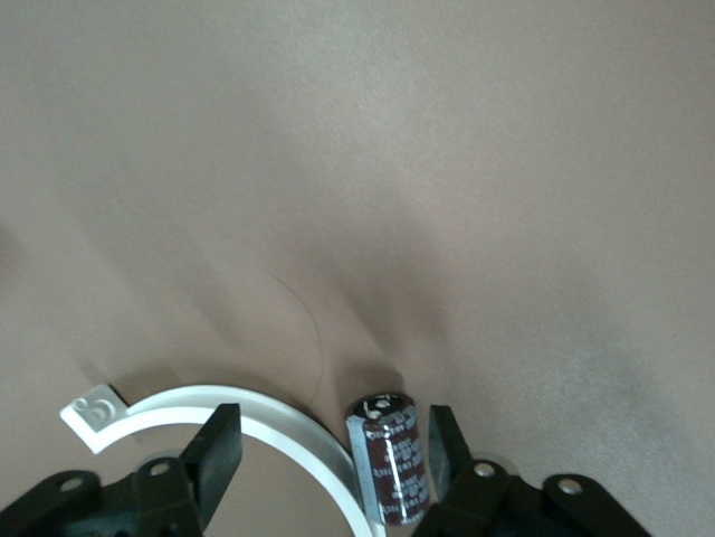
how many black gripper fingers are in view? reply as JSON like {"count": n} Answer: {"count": 2}
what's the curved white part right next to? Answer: a dark cylindrical capacitor
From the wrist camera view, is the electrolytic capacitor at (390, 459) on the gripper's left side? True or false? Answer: False.
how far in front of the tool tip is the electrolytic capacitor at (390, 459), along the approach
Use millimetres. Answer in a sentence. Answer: Moving straight along its axis, the tool tip reaches the level of the electrolytic capacitor at (390, 459) after 7 mm.
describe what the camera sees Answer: Two black gripper fingers reach in at the bottom over a plain beige surface, with a curved white part and a dark brown cylindrical capacitor with pale printing between them.
